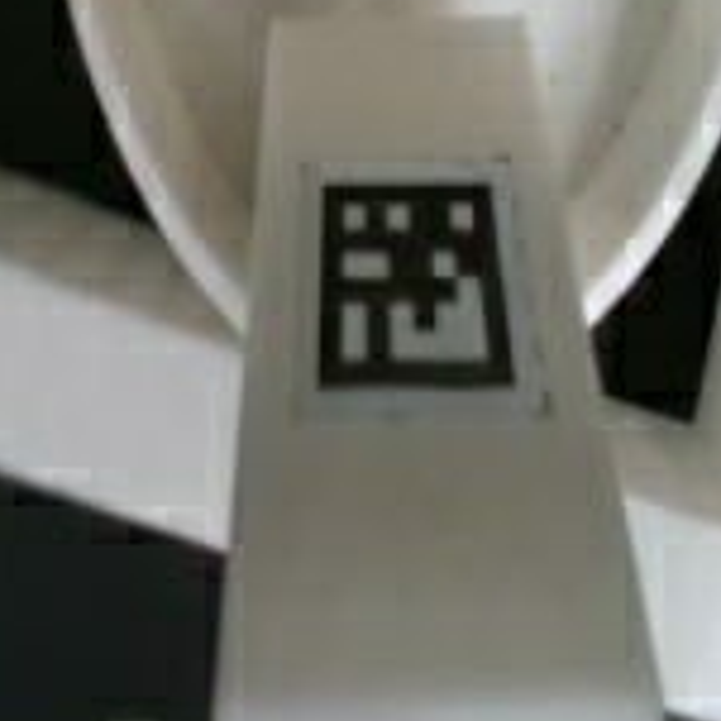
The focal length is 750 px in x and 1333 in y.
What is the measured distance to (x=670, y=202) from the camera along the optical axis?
0.116 metres

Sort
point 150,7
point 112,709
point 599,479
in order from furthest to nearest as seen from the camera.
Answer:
1. point 112,709
2. point 150,7
3. point 599,479

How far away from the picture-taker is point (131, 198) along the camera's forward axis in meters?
0.149

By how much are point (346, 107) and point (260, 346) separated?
28 millimetres

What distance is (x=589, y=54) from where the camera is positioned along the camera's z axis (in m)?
0.130

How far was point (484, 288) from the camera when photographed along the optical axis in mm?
84

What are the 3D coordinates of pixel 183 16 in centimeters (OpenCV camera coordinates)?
(-3.0, -3.2, 12.8)

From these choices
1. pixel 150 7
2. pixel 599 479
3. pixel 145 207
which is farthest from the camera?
pixel 145 207

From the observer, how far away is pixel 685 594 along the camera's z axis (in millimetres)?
124

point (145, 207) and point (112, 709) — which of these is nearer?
point (145, 207)

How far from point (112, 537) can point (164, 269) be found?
4.5cm

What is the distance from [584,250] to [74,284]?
0.273 feet

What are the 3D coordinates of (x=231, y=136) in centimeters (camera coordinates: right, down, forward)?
(-2.2, -2.2, 13.1)

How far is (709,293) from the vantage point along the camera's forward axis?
0.143 meters

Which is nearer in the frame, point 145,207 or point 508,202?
point 508,202

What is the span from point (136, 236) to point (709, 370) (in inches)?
4.29

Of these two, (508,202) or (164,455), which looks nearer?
(508,202)

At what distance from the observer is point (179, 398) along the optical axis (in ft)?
0.412

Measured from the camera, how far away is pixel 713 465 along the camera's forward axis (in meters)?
0.134

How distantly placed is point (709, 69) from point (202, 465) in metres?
0.088

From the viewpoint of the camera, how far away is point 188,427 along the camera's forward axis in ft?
0.414

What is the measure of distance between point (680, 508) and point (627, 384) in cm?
2.7

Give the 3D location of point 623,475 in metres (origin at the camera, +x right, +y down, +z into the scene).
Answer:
(0.044, 0.011, 0.127)
